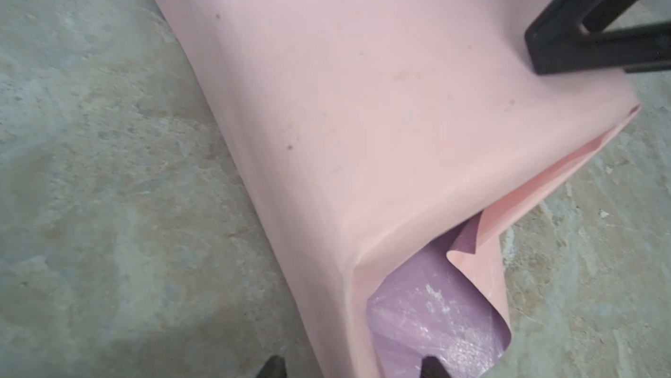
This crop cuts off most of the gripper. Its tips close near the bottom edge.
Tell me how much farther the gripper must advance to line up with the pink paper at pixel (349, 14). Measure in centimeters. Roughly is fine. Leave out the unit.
5
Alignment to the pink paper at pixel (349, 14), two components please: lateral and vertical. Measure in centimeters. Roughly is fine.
left 0 / up 9
